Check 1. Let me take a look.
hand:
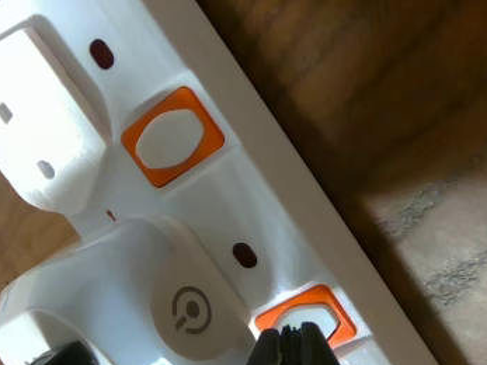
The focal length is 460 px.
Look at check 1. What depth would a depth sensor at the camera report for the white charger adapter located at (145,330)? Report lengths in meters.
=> 0.085 m
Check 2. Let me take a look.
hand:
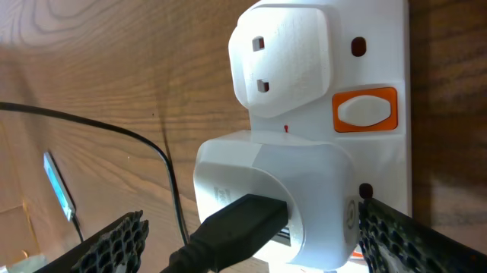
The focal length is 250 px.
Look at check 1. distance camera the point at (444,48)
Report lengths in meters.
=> 0.087 m
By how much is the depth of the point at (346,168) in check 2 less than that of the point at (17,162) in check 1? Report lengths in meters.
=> 0.049 m
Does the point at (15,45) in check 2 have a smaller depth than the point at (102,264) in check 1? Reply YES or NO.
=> NO
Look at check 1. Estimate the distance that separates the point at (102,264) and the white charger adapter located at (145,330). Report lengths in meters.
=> 0.015 m
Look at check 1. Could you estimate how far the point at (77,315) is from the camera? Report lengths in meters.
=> 0.089 m
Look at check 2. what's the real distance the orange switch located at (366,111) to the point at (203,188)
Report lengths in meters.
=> 0.071 m
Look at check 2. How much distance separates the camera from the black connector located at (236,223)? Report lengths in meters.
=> 0.068 m
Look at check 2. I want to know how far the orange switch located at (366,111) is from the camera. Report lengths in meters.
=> 0.092 m
